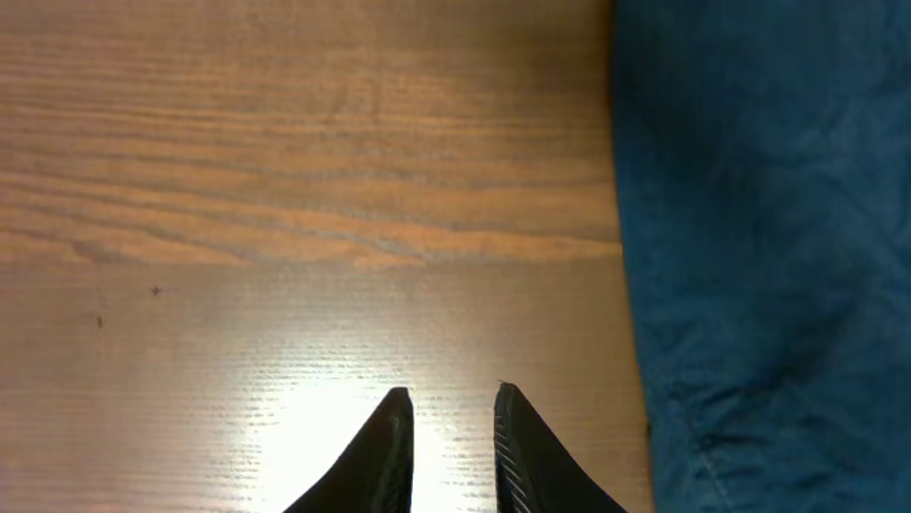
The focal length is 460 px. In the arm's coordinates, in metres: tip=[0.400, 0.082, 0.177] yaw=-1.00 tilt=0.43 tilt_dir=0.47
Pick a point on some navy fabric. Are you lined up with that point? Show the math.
Navy fabric: pixel (763, 83)
Spot straight below the gripper: (438, 311)
Offset right in the image ≈ 0.190 m
Offset up in the image ≈ 0.136 m
Image right, in the arm's axes = (cos(yaw), sin(yaw)) = (cos(-1.00), sin(-1.00)) = (0.540, -0.841)
Image up, in the arm's axes = (-sin(yaw), cos(yaw)) = (0.841, 0.540)
Move = offset right * image right + offset up * image up = 0.190 * (0.540, -0.841) + 0.136 * (0.841, 0.540) = (0.217, -0.086) m
New position = tip + move = (0.400, 0.082) + (0.217, -0.086) = (0.617, -0.004) m
Distance to move = sqrt(0.217^2 + (-0.086)^2) = 0.233 m
Lined up (within 0.02 m)? 0.233 >= 0.02, so no
